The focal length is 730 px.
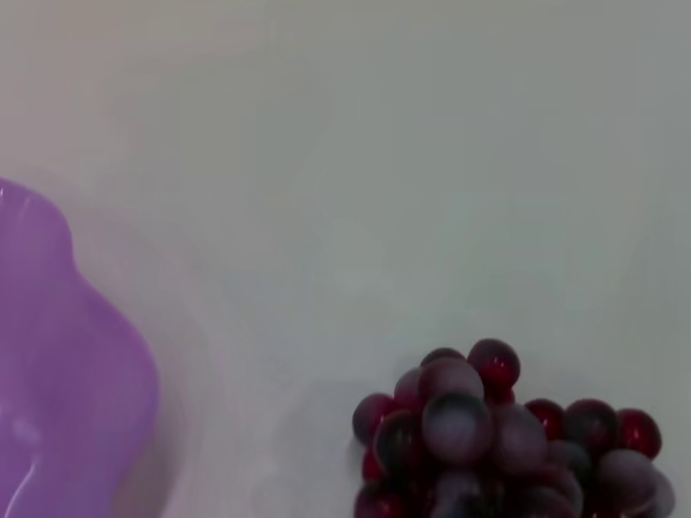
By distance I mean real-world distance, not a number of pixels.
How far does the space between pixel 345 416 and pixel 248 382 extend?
3.8 cm

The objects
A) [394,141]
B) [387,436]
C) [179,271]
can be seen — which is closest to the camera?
[387,436]

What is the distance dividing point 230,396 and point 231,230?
7.3 cm

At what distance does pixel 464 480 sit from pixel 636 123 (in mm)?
232

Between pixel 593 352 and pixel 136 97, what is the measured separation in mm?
229

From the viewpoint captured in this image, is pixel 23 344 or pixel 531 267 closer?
pixel 23 344

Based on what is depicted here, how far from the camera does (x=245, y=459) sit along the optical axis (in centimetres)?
25.4

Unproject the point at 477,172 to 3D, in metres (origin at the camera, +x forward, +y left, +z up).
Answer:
(0.331, -0.060, 0.039)

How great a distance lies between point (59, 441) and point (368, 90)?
8.25 inches

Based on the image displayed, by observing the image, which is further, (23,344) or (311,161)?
(311,161)

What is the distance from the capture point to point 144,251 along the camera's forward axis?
29.5 cm

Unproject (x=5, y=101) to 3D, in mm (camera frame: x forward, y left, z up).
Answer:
(330, 153, 71)

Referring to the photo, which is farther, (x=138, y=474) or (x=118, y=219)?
(x=118, y=219)

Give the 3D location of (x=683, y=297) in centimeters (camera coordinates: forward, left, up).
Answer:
(30.5, -14.0, -1.6)

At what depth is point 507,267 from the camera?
30.5 centimetres

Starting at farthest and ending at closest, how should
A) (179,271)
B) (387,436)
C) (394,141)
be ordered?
(394,141)
(179,271)
(387,436)

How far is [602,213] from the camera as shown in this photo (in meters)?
0.325

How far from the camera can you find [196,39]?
1.184ft

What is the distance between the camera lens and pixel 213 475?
9.88 inches

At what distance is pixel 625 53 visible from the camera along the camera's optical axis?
38.1 centimetres

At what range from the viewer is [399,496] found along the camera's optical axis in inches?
8.04

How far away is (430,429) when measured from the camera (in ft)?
0.649

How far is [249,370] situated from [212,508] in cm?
5.0
